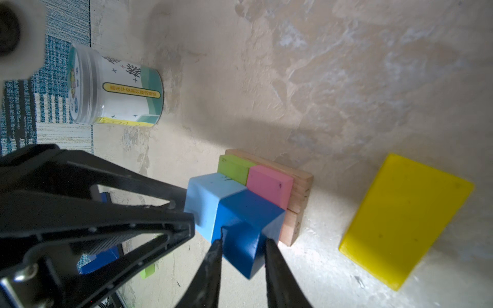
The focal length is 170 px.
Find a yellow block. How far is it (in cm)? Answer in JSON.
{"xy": [415, 197], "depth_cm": 8.2}
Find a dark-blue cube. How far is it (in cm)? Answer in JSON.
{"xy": [250, 218], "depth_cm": 9.1}
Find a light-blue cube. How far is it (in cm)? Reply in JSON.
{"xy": [209, 187], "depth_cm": 11.2}
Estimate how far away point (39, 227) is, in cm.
6.5
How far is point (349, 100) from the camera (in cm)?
10.9
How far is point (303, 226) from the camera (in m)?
0.131
